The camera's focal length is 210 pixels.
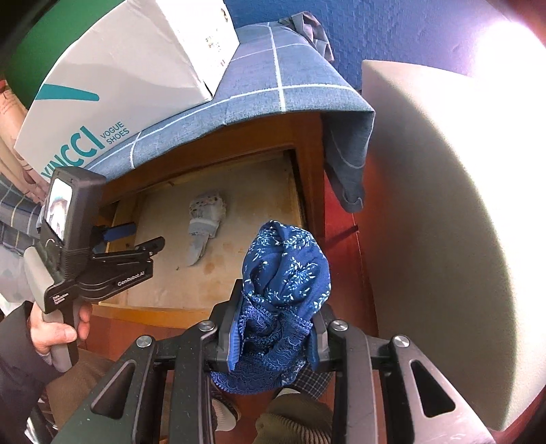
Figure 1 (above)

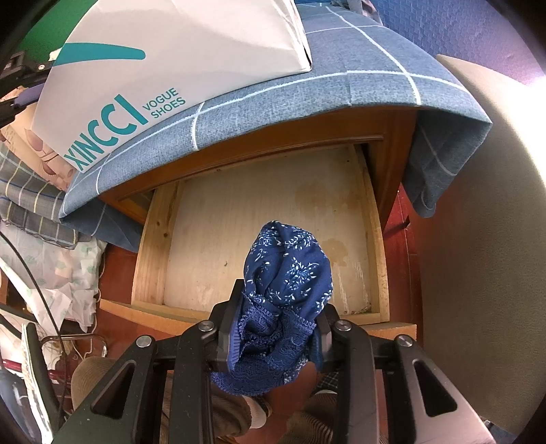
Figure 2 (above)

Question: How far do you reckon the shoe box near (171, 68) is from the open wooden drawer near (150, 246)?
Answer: around 30.7 cm

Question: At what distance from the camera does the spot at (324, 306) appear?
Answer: around 9.3 cm

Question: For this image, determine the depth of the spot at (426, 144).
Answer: around 13.5 cm

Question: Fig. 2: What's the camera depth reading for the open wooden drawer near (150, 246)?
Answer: around 32.1 cm

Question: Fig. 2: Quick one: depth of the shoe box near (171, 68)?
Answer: around 8.6 cm

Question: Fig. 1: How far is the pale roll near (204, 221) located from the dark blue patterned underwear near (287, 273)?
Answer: around 25.9 cm

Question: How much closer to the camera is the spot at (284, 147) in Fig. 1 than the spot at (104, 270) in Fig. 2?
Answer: 62.8 cm

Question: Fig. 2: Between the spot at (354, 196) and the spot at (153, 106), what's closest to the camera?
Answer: the spot at (153, 106)

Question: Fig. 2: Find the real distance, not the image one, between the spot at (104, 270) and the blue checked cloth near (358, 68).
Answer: around 124.1 cm

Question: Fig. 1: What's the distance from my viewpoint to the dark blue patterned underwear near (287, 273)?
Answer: around 9.1 cm

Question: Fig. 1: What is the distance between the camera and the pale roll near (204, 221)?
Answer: around 32.0 cm

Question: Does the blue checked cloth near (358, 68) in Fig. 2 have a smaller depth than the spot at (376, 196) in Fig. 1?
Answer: yes

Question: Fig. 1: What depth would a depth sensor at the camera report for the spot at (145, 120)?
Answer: around 13.2 cm

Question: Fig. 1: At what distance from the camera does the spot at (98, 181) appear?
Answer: around 11.4 cm

